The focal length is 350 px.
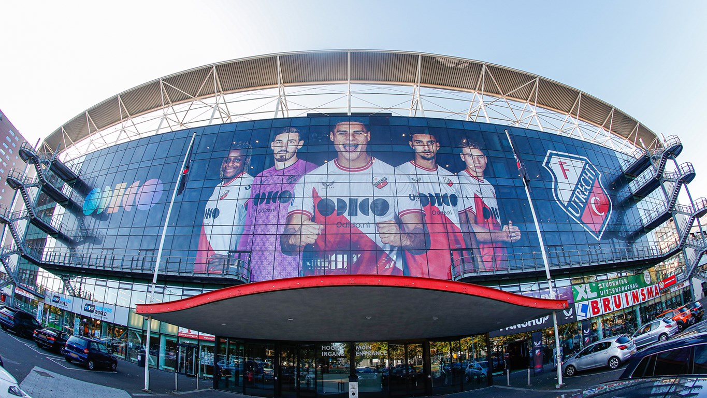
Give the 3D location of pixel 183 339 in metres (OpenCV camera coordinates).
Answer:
(-13.57, 11.23, 28.02)

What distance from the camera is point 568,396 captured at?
5.00 m

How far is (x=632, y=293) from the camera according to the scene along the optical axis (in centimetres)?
3203

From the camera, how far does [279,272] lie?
27.1 m

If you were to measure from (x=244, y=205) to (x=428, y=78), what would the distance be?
24.4m

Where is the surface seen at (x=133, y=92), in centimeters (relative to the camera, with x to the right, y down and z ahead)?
(-2549, -1235, 4072)

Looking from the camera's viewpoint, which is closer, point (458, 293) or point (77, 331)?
point (458, 293)

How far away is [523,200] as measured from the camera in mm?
31062

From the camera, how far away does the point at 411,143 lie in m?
32.1

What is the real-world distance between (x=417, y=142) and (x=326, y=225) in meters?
11.7

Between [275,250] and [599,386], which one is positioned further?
[275,250]

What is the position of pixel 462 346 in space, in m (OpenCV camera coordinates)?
(6.00, 8.16, 19.36)

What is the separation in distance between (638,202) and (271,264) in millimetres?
38332

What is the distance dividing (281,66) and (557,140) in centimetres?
3009

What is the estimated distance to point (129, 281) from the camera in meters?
30.5

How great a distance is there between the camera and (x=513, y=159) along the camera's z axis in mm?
33062

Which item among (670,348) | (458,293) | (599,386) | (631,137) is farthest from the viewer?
(631,137)

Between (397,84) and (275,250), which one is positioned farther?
(397,84)

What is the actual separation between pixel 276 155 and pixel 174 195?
9.73 meters

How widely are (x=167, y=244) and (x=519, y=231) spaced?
29733mm

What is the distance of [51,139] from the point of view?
143 ft

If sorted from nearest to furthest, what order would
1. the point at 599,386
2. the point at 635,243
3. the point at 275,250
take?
1. the point at 599,386
2. the point at 275,250
3. the point at 635,243

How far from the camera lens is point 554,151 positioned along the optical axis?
116 feet
